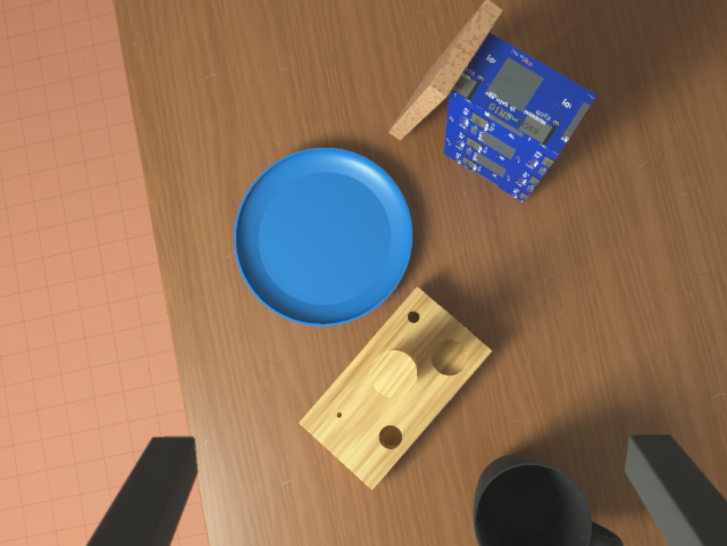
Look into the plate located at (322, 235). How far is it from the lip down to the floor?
11 millimeters.
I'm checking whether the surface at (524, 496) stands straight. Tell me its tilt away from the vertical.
90°.
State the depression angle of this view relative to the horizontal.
83°.
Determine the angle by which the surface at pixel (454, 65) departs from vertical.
76°.
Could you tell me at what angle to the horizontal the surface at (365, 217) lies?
0°.
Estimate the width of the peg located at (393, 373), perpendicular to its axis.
31 millimeters.
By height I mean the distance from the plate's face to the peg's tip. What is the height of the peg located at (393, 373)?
70 millimeters.
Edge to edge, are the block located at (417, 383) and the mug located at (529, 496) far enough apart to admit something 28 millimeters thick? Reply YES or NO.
YES.
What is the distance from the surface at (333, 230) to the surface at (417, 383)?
139 millimeters.
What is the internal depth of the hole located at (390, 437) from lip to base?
18 millimeters.
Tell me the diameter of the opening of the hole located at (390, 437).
18 millimeters.
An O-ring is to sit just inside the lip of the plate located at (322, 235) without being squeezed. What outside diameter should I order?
138 millimeters.
